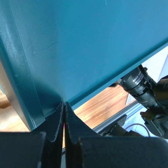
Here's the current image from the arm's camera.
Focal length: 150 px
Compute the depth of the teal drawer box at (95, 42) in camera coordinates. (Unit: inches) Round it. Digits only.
6
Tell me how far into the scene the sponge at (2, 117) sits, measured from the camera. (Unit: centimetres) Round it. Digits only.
25
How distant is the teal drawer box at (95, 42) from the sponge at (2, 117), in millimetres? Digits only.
214
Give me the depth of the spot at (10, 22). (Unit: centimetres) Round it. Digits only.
8
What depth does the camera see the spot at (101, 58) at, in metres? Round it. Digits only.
0.16
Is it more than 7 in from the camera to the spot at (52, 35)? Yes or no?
no
